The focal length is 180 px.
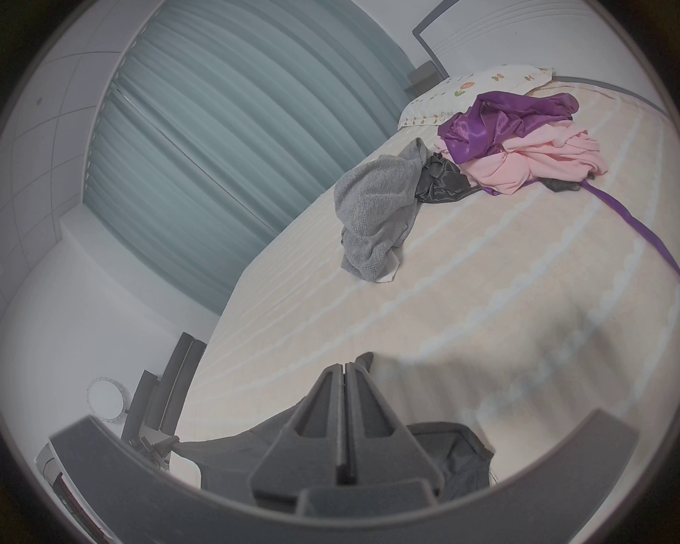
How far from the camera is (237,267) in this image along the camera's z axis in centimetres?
177.6

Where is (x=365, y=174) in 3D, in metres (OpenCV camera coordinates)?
(0.046, -0.172, 0.299)

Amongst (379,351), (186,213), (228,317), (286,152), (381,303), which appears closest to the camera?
(379,351)

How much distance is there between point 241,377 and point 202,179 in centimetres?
159.9

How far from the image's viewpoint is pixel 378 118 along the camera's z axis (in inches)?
42.03

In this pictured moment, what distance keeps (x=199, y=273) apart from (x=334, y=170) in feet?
5.976

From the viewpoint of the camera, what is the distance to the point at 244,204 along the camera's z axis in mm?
1390

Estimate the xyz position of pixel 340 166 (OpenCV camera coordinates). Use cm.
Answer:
(0.6, -78.5, 126.1)

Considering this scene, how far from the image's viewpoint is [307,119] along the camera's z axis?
1.041 meters

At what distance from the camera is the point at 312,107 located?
99.1 centimetres

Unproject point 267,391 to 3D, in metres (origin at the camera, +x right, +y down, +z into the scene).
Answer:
(-0.132, 0.221, 0.290)

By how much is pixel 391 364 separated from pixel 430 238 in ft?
0.606

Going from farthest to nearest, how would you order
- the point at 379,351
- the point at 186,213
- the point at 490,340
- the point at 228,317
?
1. the point at 186,213
2. the point at 228,317
3. the point at 379,351
4. the point at 490,340

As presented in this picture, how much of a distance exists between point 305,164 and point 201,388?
146.7cm

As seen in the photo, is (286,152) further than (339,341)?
Yes

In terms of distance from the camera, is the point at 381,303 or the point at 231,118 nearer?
the point at 381,303

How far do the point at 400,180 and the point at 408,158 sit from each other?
0.089 metres

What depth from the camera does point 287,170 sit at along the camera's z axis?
4.118ft

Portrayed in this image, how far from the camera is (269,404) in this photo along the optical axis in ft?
0.872

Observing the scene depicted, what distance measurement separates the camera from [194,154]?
1.076 meters

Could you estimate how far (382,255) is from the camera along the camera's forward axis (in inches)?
9.55

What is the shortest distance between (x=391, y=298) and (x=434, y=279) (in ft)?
0.199

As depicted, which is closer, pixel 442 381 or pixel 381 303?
pixel 442 381
